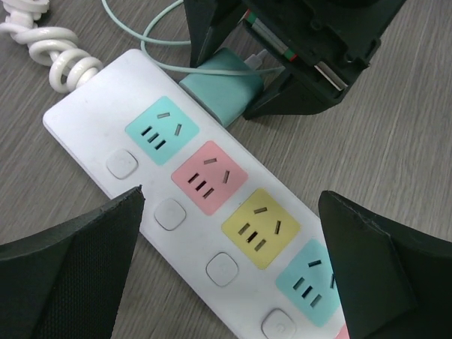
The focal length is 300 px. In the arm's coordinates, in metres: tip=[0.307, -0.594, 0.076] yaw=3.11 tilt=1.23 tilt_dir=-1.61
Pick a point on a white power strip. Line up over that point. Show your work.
White power strip: pixel (235, 233)
Spot straight below the gripper: (232, 205)
Offset right in the image ≈ 0.002 m
Offset up in the image ≈ -0.016 m
Image right, in the arm's axes = (cos(yaw), sin(yaw)) = (cos(3.11), sin(3.11)) = (-1.000, 0.032)
Image up, in the arm's axes = (-sin(yaw), cos(yaw)) = (-0.032, -1.000)
Move = offset right × image right + offset up × image up = 0.002 × (-1.000, 0.032) + (-0.016) × (-0.032, -1.000) = (-0.001, 0.016) m
New position = tip + move = (0.307, -0.594) + (-0.001, 0.016) = (0.306, -0.578) m
Distance to move = √((-0.001)² + 0.016²) = 0.016 m
Lined up before the move (within 0.02 m)? 0.016 < 0.02, so yes
